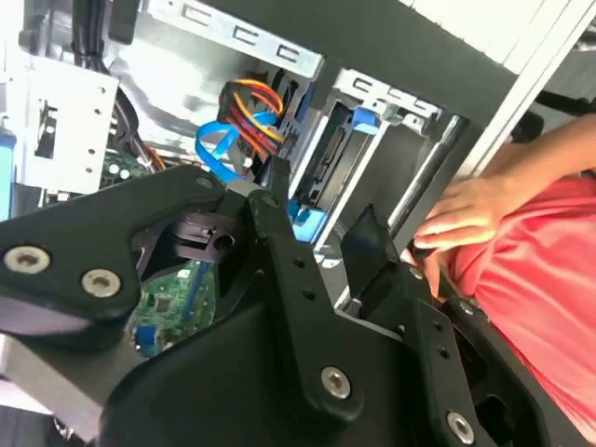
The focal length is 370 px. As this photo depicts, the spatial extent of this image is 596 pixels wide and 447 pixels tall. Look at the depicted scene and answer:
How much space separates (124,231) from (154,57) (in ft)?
0.92

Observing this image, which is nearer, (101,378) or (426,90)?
(101,378)

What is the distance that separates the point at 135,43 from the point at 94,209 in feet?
0.90

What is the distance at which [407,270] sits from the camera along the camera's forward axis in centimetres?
12.1

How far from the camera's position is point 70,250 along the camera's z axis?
0.218 ft

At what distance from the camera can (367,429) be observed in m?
0.06

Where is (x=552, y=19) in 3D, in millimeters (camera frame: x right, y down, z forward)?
(306, -242, 435)

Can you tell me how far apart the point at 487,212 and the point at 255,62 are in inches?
14.12

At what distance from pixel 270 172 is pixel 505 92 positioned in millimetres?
182

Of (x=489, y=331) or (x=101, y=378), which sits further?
(x=489, y=331)

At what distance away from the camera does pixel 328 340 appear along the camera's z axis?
71 millimetres

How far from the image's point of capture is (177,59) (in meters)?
0.31

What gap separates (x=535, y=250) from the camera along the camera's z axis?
0.67 meters

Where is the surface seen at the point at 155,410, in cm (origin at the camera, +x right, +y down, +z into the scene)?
(-2.0, 2.7, 5.3)

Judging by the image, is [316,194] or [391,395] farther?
[316,194]

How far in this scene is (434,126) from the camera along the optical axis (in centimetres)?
23.7

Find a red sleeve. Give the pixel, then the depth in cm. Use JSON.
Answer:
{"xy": [549, 307], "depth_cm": 65.2}

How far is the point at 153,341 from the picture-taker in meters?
0.46
